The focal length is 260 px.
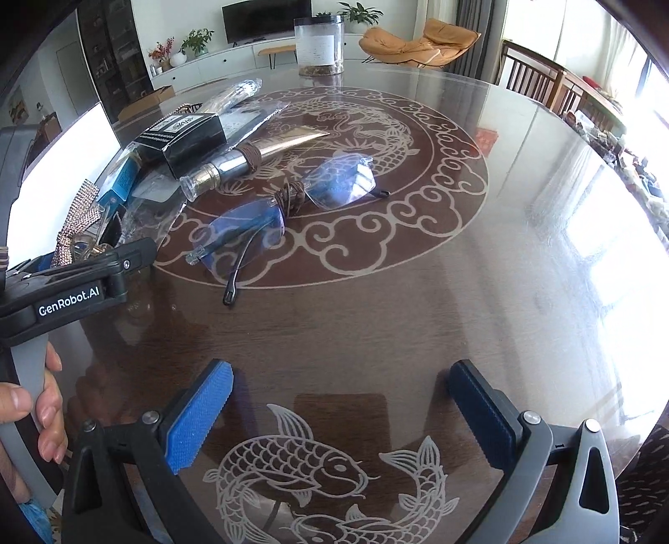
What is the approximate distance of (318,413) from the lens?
0.354ft

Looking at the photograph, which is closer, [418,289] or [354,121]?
[418,289]

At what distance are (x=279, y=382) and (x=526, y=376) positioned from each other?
13.4cm

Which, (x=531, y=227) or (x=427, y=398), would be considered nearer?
(x=427, y=398)

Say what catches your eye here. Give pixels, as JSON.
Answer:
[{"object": "glasses", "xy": [292, 204]}]

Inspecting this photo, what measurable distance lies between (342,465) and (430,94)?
0.453 metres

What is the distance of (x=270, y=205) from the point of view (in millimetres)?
136

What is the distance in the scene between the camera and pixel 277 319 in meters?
0.130

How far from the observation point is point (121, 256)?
4.24 inches

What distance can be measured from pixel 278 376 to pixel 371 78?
0.460 m

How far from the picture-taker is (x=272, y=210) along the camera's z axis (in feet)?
0.448

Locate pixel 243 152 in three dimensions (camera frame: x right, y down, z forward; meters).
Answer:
(-0.073, -0.104, 0.168)

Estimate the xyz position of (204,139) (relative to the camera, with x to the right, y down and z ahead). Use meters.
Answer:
(-0.114, -0.125, 0.170)

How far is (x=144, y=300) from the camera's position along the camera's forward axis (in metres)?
0.134

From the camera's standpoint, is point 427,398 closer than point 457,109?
Yes

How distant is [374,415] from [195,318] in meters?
0.108

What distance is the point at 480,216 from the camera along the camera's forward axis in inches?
6.56

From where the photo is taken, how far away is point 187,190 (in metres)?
0.153
